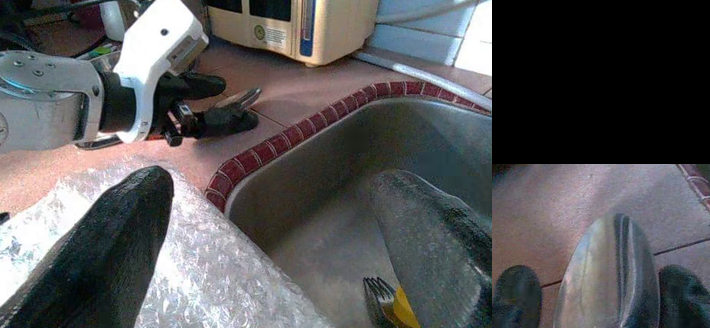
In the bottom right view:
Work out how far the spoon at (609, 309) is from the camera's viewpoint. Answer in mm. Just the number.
94

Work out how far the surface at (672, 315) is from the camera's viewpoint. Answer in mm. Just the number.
93

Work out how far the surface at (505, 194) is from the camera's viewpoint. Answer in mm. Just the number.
196

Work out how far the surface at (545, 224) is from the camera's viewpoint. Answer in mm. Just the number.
165

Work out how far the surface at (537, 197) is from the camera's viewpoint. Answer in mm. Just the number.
184

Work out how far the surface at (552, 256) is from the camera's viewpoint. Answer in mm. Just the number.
145

